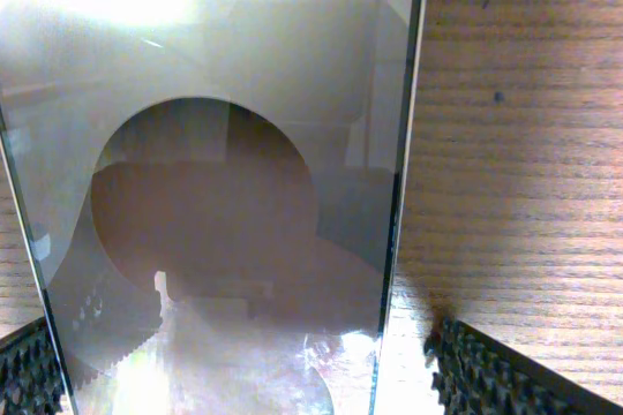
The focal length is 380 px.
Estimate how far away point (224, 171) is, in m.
0.07
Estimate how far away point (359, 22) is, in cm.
6.4
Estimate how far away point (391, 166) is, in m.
0.07
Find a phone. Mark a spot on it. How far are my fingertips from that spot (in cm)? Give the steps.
Where the fingertips would meet: pixel (257, 340), depth ≈ 9.5 cm
Phone: pixel (203, 117), depth ≈ 7.0 cm
Forward = object depth − fingertip depth = 7.0 − 9.5 = -2.5 cm
Right of the fingertips ≈ -1.0 cm
Down from the fingertips ≈ -5.1 cm
Distance = √(forward² + right² + down²) = √((-2.5)² + (-1.0)² + (-5.1)²) = 5.8 cm
